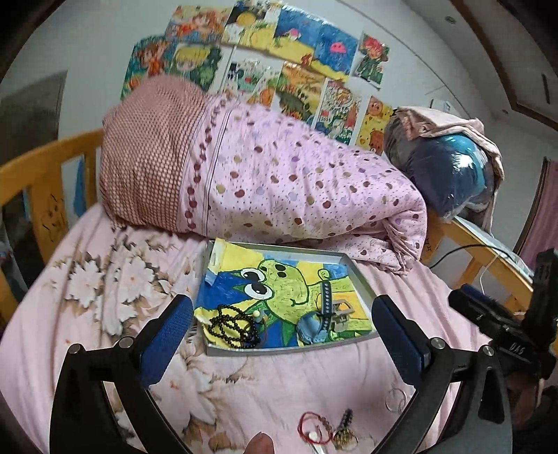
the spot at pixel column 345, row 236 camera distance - 23.1 inches
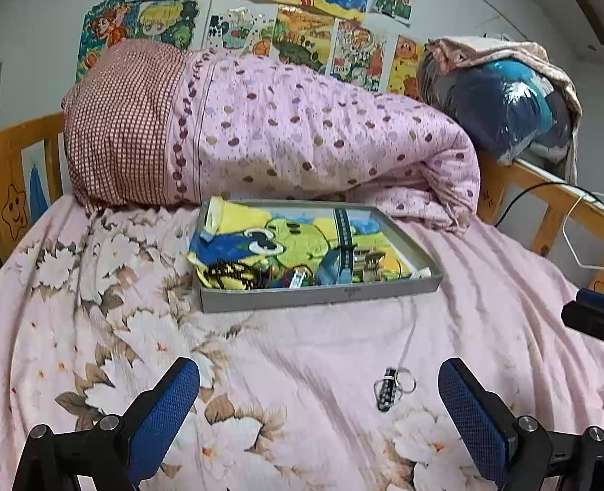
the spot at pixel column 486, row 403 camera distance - 2.6 inches
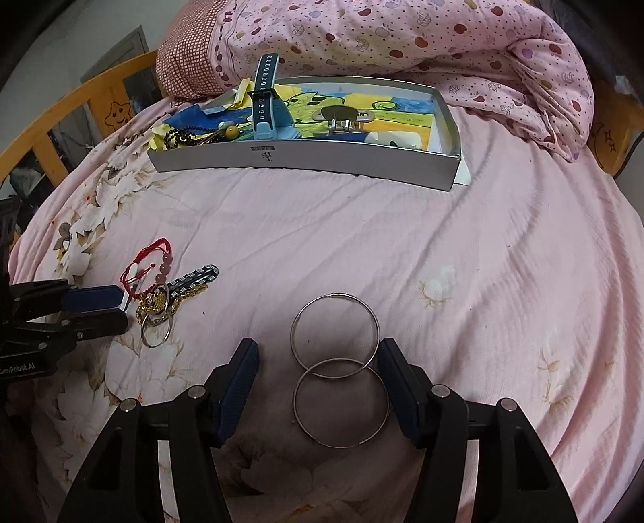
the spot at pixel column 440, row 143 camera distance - 8.5 inches
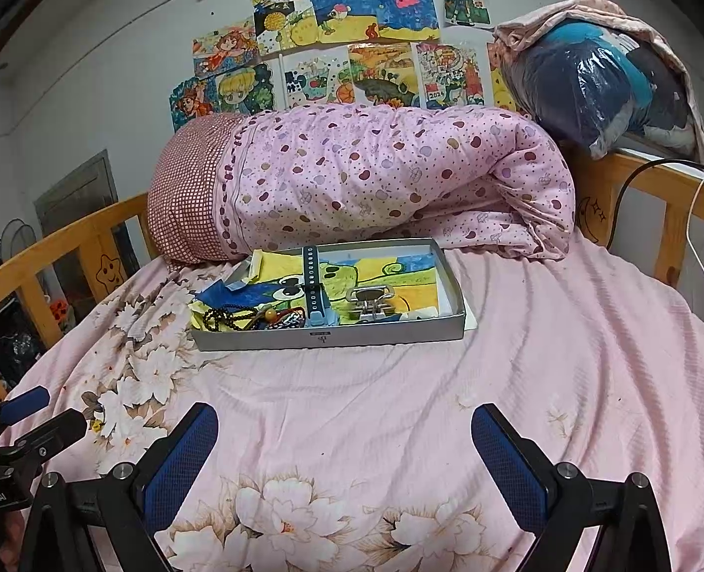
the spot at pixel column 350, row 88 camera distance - 40.8 inches
